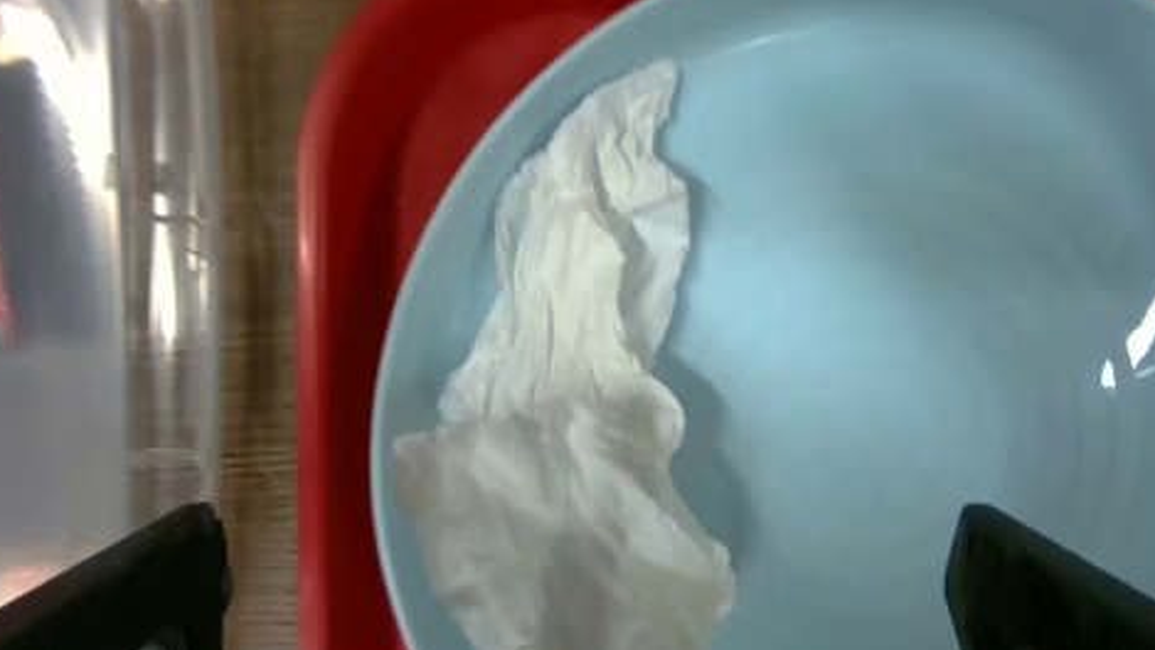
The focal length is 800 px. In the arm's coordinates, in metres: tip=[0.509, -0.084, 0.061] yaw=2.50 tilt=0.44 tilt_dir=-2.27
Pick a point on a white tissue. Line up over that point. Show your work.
White tissue: at (575, 432)
Where the gripper would land: (581, 442)
Gap right in the picture ≈ -0.001 m
Gap up in the picture ≈ 0.002 m
Picture right, in the arm's axes = (cos(yaw), sin(yaw)) = (cos(2.50), sin(2.50)) = (-0.801, 0.598)
Picture up, in the arm's axes = (-sin(yaw), cos(yaw)) = (-0.598, -0.801)
Move = gap right × picture right + gap up × picture up = -0.001 × (-0.801, 0.598) + 0.002 × (-0.598, -0.801) = (0.000, -0.002) m
Goal = tip + move = (0.509, -0.084) + (0.000, -0.002) = (0.509, -0.086) m
Distance to move = √(0.000² + (-0.002)²) = 0.002 m
Already lined up (within 0.02 m)? 0.002 < 0.02, so yes
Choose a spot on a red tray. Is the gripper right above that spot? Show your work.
Red tray: at (363, 188)
Where the gripper would land: (581, 442)
Gap right in the picture ≈ -0.043 m
Gap up in the picture ≈ 0.047 m
Picture right, in the arm's axes = (cos(yaw), sin(yaw)) = (cos(2.50), sin(2.50)) = (-0.801, 0.598)
Picture up, in the arm's axes = (-sin(yaw), cos(yaw)) = (-0.598, -0.801)
Move = gap right × picture right + gap up × picture up = -0.043 × (-0.801, 0.598) + 0.047 × (-0.598, -0.801) = (0.006, -0.063) m
Goal = tip + move = (0.509, -0.084) + (0.006, -0.063) = (0.515, -0.147) m
Distance to move = √(0.006² + (-0.063)²) = 0.063 m
Lined up (within 0.02 m)? 0.063 ≥ 0.02, so no
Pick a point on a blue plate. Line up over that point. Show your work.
Blue plate: at (964, 240)
Where the gripper would land: (581, 442)
Gap right in the picture ≈ 0.078 m
Gap up in the picture ≈ 0.038 m
Picture right, in the arm's axes = (cos(yaw), sin(yaw)) = (cos(2.50), sin(2.50)) = (-0.801, 0.598)
Picture up, in the arm's axes = (-sin(yaw), cos(yaw)) = (-0.598, -0.801)
Move = gap right × picture right + gap up × picture up = 0.078 × (-0.801, 0.598) + 0.038 × (-0.598, -0.801) = (-0.085, 0.016) m
Goal = tip + move = (0.509, -0.084) + (-0.085, 0.016) = (0.424, -0.068) m
Distance to move = √((-0.085)² + 0.016²) = 0.086 m
Already lined up (within 0.02 m)? 0.086 ≥ 0.02, so no
